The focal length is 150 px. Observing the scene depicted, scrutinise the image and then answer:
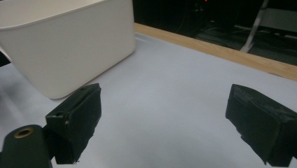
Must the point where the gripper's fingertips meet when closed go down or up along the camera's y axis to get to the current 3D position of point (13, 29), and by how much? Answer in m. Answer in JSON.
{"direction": "up", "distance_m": 0.076}

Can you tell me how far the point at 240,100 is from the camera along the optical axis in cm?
8.0

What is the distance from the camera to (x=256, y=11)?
1.536 m

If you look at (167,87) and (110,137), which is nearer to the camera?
(110,137)

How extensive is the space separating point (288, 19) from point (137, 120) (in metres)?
1.679

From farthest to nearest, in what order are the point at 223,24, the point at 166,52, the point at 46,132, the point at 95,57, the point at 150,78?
the point at 223,24 > the point at 166,52 > the point at 150,78 > the point at 95,57 > the point at 46,132

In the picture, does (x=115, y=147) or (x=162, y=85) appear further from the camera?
(x=162, y=85)

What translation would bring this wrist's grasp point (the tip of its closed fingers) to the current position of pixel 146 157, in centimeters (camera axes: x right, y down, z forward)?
(-1.1, 9.4, 9.8)

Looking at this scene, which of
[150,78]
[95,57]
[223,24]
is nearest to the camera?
[95,57]

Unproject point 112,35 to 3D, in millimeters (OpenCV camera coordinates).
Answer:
(-73, -101, 312)

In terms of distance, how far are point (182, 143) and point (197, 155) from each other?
0.083 ft

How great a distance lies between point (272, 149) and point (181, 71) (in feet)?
0.938

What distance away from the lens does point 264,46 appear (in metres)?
1.580

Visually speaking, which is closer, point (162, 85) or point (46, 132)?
point (46, 132)

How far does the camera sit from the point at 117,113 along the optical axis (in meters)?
0.267

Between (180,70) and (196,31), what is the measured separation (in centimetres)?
170.9

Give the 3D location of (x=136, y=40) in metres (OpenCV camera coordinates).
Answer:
(-0.035, -0.134, 0.463)

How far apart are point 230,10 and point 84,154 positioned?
176.1 centimetres

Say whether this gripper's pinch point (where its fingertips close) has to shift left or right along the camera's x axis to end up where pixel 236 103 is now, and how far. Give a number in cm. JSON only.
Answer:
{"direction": "right", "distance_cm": 4.0}

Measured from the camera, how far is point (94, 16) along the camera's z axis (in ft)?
0.858

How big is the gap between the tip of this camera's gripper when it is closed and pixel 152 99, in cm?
17.5

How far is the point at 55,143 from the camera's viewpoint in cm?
6.4

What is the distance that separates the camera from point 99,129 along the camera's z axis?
0.247m

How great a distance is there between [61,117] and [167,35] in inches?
20.03

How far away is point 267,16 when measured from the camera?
132.4 cm

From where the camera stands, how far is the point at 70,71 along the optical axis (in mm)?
273

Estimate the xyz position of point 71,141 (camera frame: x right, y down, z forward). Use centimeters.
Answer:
(-3.2, 2.4, 6.4)
